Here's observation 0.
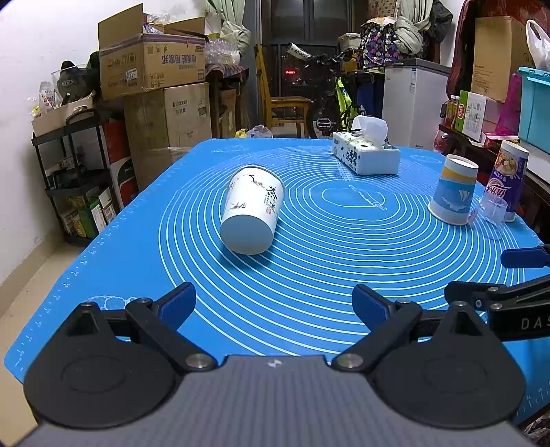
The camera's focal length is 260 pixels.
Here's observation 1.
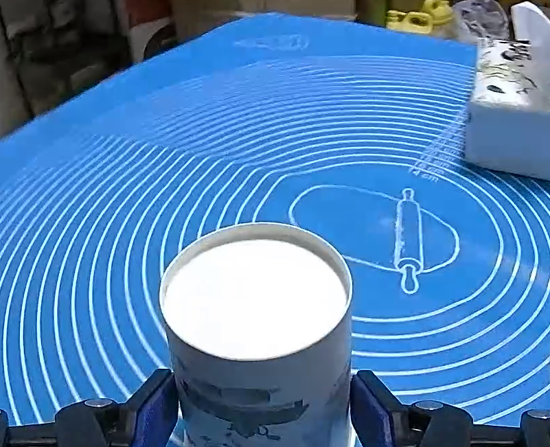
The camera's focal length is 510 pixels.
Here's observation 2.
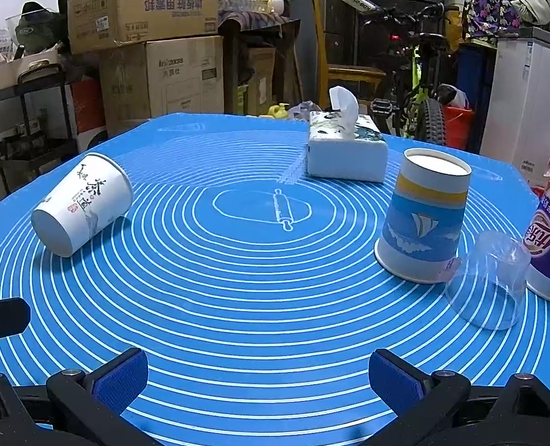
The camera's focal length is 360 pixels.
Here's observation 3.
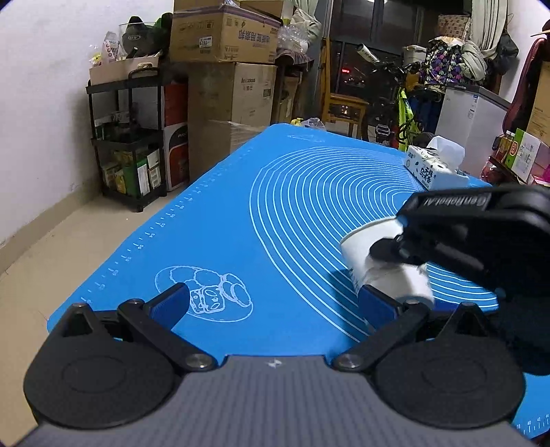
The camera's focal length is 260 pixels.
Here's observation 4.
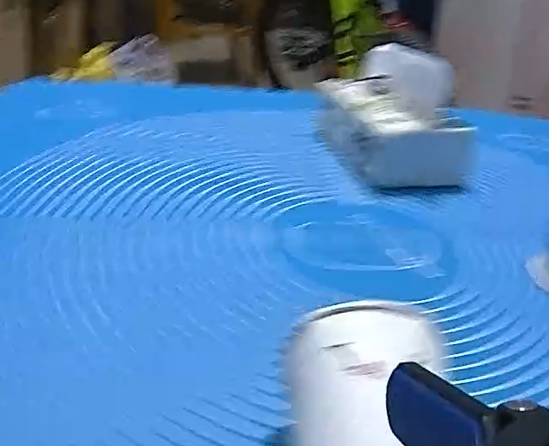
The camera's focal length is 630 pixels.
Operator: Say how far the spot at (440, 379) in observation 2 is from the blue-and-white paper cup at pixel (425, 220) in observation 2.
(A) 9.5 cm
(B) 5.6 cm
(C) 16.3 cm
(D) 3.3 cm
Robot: C
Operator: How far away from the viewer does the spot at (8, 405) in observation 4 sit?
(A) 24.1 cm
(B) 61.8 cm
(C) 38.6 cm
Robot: A
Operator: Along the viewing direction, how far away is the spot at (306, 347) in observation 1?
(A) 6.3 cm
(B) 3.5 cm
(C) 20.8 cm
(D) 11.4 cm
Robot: D
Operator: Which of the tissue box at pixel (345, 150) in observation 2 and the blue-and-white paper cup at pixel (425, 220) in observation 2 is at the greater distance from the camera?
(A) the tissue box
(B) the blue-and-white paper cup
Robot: A
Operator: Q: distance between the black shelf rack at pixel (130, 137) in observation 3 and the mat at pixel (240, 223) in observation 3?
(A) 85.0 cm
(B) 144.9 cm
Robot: A
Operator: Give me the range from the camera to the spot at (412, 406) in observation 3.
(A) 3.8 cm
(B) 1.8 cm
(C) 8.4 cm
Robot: A
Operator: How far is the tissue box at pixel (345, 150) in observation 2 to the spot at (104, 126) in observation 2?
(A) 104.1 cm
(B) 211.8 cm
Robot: A
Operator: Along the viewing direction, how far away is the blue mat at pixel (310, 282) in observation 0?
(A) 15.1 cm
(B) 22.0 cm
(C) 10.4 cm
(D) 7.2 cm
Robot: B
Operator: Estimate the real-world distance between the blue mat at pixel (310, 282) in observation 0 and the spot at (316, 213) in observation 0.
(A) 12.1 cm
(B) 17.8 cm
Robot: A
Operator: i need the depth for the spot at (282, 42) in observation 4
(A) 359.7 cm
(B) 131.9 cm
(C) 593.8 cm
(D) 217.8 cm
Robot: B
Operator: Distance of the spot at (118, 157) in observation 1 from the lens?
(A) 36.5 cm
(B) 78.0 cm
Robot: A
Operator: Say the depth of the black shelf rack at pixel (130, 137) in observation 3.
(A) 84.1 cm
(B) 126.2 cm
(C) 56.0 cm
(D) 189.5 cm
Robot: A
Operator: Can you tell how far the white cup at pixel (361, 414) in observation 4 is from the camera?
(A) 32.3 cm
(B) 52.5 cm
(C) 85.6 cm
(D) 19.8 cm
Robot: D
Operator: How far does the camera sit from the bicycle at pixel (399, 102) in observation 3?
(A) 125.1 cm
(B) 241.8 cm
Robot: A
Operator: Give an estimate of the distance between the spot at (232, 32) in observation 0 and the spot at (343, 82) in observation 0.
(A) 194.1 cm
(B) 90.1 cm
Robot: B
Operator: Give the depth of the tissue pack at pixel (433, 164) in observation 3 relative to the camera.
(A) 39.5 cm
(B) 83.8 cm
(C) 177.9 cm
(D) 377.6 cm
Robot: A
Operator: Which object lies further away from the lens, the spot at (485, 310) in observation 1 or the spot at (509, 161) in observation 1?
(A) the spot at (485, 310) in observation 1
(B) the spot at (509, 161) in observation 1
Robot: B
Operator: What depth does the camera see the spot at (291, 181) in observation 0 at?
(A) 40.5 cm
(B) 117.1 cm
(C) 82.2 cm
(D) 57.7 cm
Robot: A
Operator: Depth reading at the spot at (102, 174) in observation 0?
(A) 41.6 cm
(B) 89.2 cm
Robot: B
